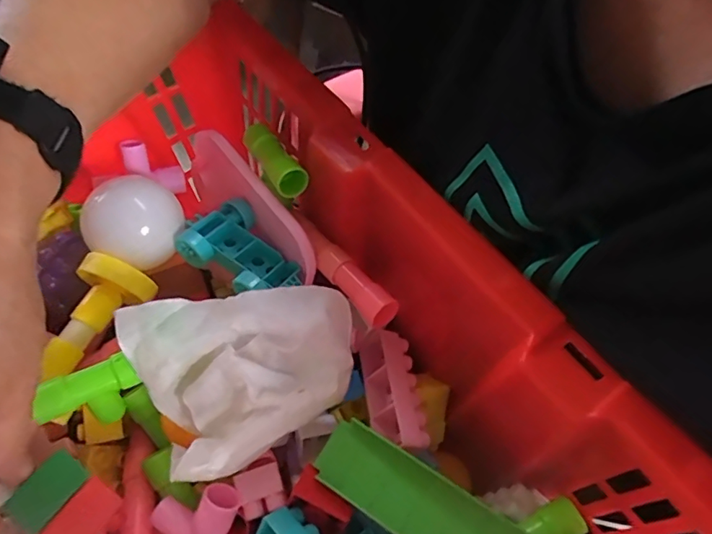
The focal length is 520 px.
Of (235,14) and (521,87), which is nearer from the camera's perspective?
(521,87)

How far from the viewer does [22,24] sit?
23.3cm

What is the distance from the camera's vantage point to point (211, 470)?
0.818 feet

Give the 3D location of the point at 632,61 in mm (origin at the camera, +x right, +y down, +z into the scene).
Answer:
(89, -66, 168)

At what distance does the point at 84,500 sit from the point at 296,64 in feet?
0.814

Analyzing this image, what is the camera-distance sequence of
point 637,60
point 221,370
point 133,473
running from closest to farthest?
point 637,60, point 221,370, point 133,473

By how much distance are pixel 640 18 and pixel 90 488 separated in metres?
0.288

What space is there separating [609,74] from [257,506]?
0.250m

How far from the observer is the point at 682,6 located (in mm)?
153

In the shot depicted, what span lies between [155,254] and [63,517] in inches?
5.76

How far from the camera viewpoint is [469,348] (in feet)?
0.896

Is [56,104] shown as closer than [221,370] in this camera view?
Yes

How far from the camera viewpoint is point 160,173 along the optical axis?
13.73 inches

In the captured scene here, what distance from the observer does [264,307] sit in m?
0.263

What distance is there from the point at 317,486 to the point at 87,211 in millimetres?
204

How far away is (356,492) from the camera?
10.42 inches

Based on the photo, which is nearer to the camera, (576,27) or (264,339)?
(576,27)

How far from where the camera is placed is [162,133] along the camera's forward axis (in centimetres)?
36.9

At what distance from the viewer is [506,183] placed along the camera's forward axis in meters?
0.222

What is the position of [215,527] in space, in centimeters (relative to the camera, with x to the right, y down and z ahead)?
(-7.0, 13.0, 25.9)

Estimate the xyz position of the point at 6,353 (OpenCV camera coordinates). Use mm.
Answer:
(-131, 32, 194)

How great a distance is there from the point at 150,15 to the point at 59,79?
0.070m

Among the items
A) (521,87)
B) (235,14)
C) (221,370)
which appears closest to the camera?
(521,87)
